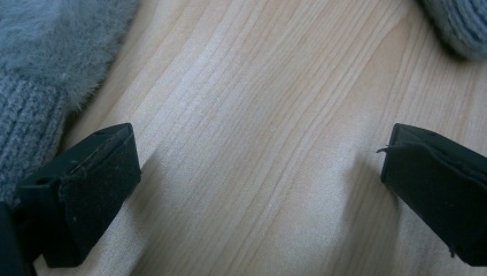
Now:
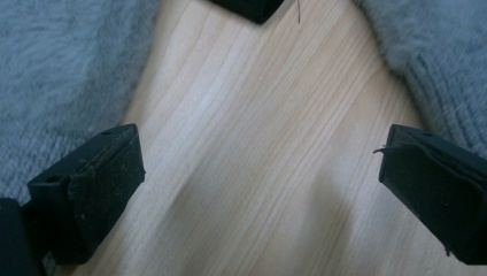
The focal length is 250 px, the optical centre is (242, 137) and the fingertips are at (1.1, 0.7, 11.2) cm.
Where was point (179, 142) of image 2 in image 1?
[172, 101]
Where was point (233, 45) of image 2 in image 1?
[233, 0]
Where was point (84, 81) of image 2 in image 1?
[55, 18]
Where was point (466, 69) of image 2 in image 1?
out of view
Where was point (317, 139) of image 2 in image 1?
[331, 98]
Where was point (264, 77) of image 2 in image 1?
[268, 33]
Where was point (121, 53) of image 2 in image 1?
out of view
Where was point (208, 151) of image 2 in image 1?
[206, 111]
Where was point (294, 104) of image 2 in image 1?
[303, 60]
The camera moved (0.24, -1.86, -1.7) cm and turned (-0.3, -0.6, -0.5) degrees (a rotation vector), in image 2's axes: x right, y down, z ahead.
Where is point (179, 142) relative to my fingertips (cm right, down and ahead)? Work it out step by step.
In image 1: (172, 101)
Lens distortion: small
Corrected for the turn = (172, 101) rotated by (0.3, 0.6, 0.5) degrees = (175, 99)
Shift in y = 99 - 142 = -43 px
Pixels from centre = 99 - 137 = -38 px
Depth = (focal length · move down - pixels from centre · move ahead) / shift = (250 · (-1.86) - (-38) · (-1.7)) / (-43) = (-465 - 64.6) / (-43) = -529.6 / (-43) = 12.3 cm
Right of the camera = (x - centre x) · depth / focal length = (179 - 242) · 12.3 / 250 = -3.1 cm
Down from the camera = (y - centre y) · depth / focal length = (142 - 137) · 12.3 / 250 = 0.2 cm
Offset = (right, down, depth) - fingertips = (-3.1, 0.2, 12.3) - (1.1, 0.7, 11.2) = (-4.2, -0.5, 1.1) cm
Would the fingertips close on that exact spot? maybe
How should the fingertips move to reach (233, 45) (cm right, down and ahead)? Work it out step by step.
In image 1: (233, 0)
Lens distortion: small
Corrected for the turn = (233, 0) rotated by (0.3, 0.6, 0.5) degrees = (237, -2)
Shift in y = -2 - 45 = -47 px
Pixels from centre = -2 - 137 = -139 px
Depth = (focal length · move down - pixels from centre · move ahead) / shift = (250 · (-1.86) - (-139) · (-1.7)) / (-47) = (-465 - 236.3) / (-47) = -701.3 / (-47) = 14.9 cm
Right of the camera = (x - centre x) · depth / focal length = (233 - 242) · 14.9 / 250 = -0.5 cm
Down from the camera = (y - centre y) · depth / focal length = (45 - 137) · 14.9 / 250 = -5.5 cm
Offset = (right, down, depth) - fingertips = (-0.5, -5.5, 14.9) - (1.1, 0.7, 11.2) = (-1.6, -6.2, 3.7) cm
Would the fingertips close on that exact spot? no
